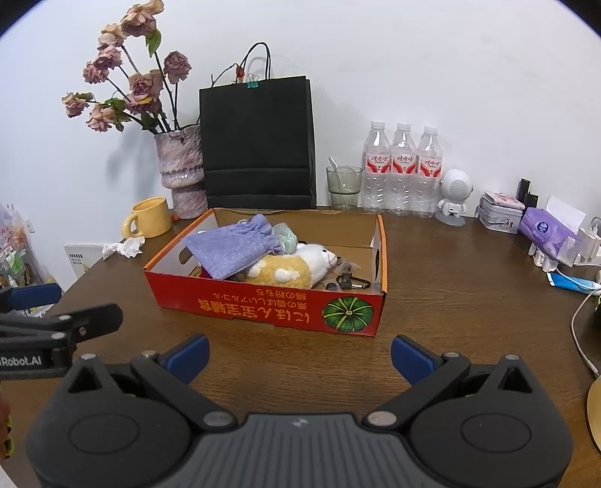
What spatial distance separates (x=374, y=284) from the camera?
39.3 centimetres

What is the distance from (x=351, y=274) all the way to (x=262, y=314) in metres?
0.163

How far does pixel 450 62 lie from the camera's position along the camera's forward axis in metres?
0.454

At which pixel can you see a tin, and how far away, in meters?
(502, 212), 0.556 meters

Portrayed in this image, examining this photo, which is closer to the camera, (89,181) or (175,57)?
(175,57)

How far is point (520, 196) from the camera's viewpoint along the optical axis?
571mm

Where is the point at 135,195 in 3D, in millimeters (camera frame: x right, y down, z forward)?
(-565, -254, 807)

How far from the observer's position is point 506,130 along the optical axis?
50.5cm

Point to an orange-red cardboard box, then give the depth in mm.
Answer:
(263,308), 344 mm

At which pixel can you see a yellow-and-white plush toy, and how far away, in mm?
(289, 270), 366 mm

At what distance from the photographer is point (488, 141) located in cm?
53.8

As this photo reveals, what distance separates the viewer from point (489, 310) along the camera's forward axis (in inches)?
14.09

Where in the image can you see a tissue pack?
(545, 233)

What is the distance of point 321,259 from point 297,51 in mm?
515

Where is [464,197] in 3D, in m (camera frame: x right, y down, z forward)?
(0.391, -0.176, 0.575)

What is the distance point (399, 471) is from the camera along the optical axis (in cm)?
3.9

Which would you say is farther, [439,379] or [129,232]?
[129,232]

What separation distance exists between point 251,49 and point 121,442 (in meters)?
0.736

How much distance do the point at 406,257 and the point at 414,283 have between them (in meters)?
0.081

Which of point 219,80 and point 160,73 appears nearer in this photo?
point 160,73

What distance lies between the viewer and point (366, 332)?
33.3 cm

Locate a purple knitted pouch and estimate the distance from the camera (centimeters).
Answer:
(229,248), 37.9 centimeters

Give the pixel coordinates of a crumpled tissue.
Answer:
(124, 248)
